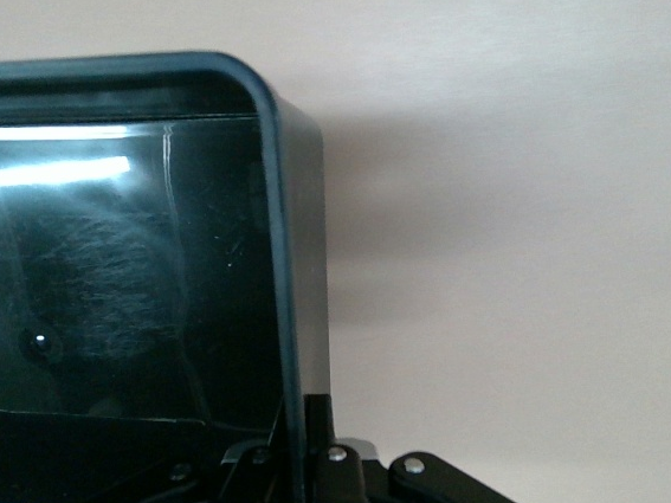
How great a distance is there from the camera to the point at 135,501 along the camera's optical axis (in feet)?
0.325

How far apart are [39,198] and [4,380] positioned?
0.358ft

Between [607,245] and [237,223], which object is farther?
[607,245]

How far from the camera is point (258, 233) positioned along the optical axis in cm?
21.0

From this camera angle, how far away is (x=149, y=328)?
0.232m

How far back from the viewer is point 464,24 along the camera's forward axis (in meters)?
0.246

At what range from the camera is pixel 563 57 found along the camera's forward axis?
245mm

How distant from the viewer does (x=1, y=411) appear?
0.836ft

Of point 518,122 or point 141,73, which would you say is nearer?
point 141,73

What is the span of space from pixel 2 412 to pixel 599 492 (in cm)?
38.9

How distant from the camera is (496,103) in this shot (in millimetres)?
255

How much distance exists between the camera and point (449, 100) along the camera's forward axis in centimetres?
25.8

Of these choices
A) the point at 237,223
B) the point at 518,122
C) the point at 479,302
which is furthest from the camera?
the point at 479,302

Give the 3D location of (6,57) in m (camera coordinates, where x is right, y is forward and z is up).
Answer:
(-0.204, 0.283, 0.120)

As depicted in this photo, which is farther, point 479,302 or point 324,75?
point 479,302

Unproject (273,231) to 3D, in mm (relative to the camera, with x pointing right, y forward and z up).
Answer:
(-14, 105, 5)

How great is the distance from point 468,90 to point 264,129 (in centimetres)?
19.1

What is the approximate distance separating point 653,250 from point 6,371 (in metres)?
0.373

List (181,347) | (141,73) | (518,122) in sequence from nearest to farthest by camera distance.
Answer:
(141,73), (181,347), (518,122)

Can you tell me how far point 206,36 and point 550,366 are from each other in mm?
296

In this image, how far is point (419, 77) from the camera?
0.841 feet

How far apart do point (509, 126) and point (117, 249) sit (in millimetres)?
219

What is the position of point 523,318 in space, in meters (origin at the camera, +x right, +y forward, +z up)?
(0.120, 0.291, -0.043)
